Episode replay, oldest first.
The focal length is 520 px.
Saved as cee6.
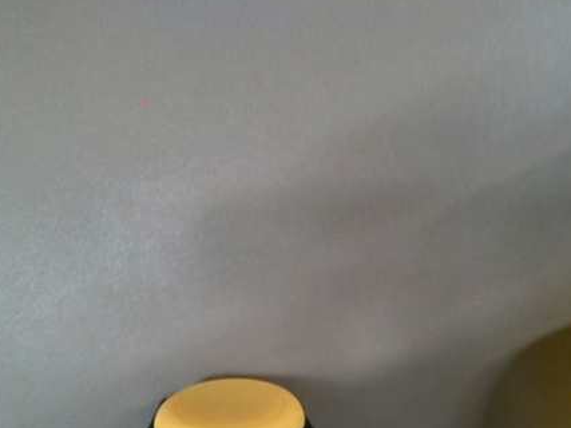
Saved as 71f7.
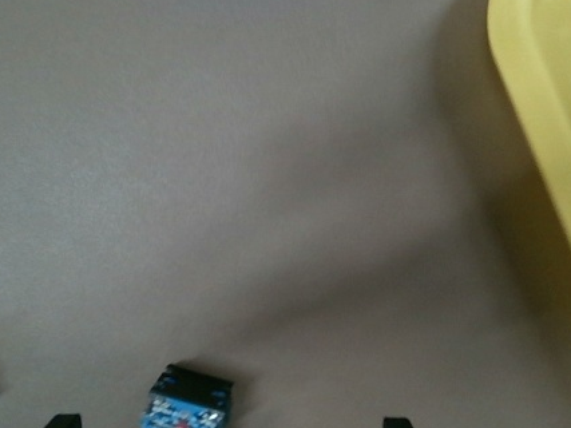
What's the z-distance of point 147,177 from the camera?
0.223m
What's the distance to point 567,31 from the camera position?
0.207m
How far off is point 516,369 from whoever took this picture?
0.227m
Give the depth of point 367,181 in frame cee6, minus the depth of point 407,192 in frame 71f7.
-0.067m
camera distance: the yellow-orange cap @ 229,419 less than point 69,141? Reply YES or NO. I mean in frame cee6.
YES
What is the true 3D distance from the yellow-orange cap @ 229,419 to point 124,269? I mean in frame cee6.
0.059m
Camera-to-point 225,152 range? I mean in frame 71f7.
0.220m
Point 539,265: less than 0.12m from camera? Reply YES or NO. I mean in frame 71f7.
NO
